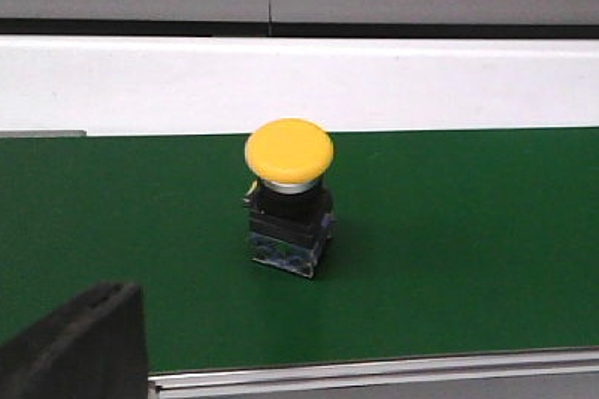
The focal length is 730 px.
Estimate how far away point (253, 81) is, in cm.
55.9
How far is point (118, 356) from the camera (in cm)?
9.3
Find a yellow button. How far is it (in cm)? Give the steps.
Position in the image: (289, 151)
Edges: (245, 150), (332, 150)
Size in pixels = 332 - 245 = 87 px
True size: about 3.7 cm
Distance = focal length * true size / size in pixels = 730 * 3.7 / 87 = 31.0 cm
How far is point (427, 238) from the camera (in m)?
0.38
